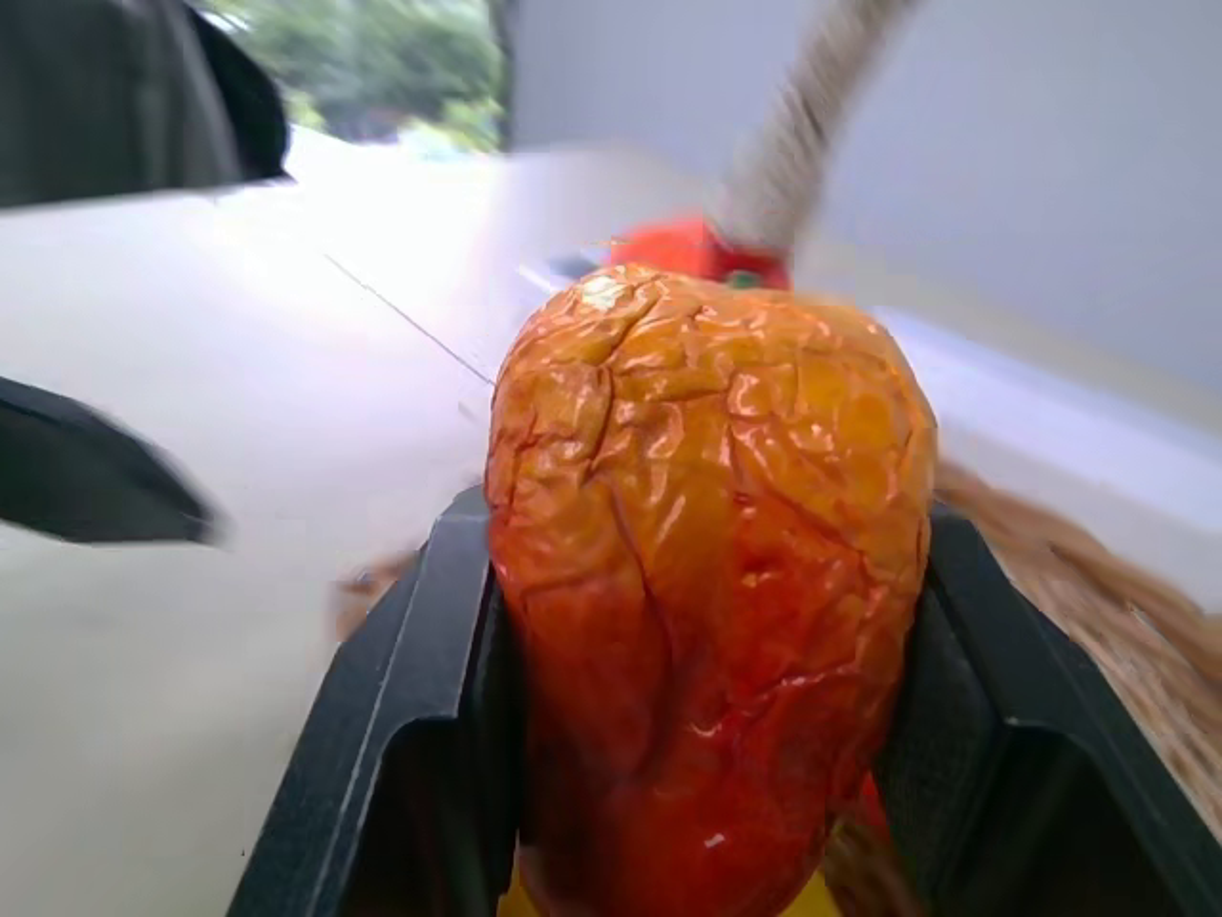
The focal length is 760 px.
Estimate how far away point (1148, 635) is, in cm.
19.1
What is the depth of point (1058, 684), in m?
0.06
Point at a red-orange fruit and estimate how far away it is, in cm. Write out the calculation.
Pixel: (711, 575)
Edges: (497, 576), (913, 614)
Span in the image = sqrt((913 - 497)^2 + (614 - 576)^2) = 418 px
Real span ≈ 3.7 cm
Distance from the camera = focal length * real span / span in the image = 760 * 3.7 / 418 = 6.7 cm
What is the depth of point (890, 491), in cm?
6.5
